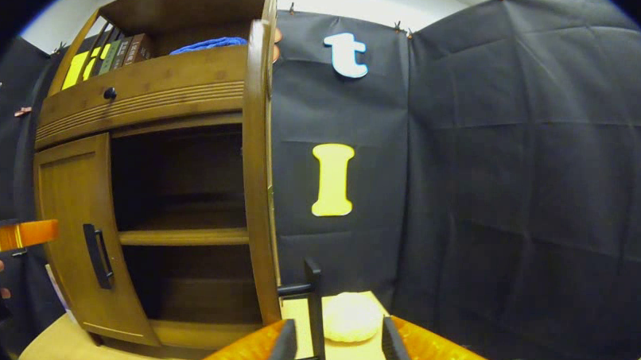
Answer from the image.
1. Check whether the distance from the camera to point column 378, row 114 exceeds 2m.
No.
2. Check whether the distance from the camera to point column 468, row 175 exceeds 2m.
No.
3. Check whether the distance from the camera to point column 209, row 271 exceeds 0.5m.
Yes.
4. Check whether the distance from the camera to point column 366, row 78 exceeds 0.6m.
Yes.
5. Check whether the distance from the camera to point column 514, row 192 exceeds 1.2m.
No.
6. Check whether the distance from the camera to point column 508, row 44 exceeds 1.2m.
No.
